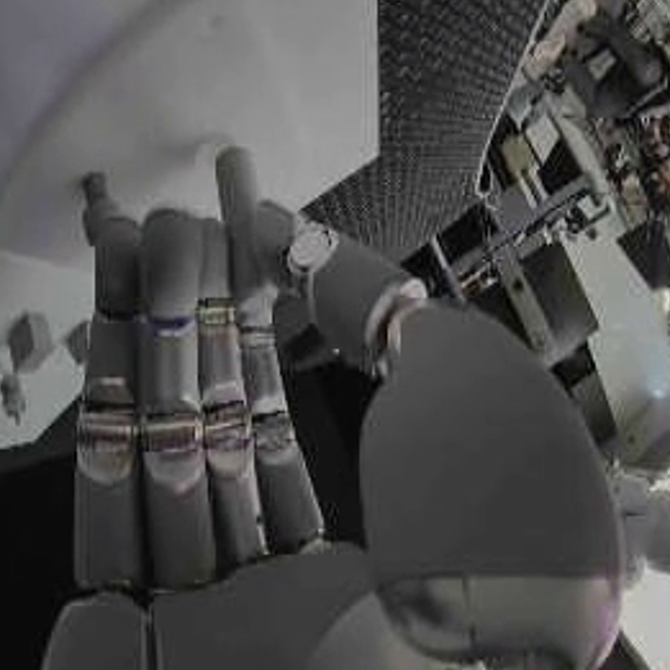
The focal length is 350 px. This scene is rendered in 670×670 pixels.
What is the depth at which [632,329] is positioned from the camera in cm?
260.2

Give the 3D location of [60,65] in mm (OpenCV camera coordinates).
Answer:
(-75, -60, 66)

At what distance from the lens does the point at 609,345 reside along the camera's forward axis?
274.5 centimetres

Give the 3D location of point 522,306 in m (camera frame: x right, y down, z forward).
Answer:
(0.631, -0.079, 1.065)

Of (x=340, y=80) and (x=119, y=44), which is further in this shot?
(x=340, y=80)

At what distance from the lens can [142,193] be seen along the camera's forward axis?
0.421ft

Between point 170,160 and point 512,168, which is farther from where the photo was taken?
point 512,168

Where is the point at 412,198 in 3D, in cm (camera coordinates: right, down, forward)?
(8.2, -11.6, 35.3)

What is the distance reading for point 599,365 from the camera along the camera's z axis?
2.828 m

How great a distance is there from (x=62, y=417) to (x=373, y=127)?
1.134 feet

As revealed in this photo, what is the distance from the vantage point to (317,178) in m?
0.212

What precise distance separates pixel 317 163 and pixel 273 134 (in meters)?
0.049

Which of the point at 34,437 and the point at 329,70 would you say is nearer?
the point at 329,70

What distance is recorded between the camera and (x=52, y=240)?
11.2cm

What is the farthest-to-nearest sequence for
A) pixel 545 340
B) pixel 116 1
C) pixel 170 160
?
pixel 545 340 > pixel 170 160 > pixel 116 1

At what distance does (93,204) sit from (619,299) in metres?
3.753

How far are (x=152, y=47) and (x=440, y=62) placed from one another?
0.528 feet

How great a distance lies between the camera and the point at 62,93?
73 mm

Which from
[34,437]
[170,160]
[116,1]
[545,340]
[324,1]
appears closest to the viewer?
[116,1]

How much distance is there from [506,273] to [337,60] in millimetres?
1115

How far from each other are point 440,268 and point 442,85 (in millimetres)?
963

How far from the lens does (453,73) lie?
190 millimetres

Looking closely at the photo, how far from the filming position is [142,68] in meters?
0.084
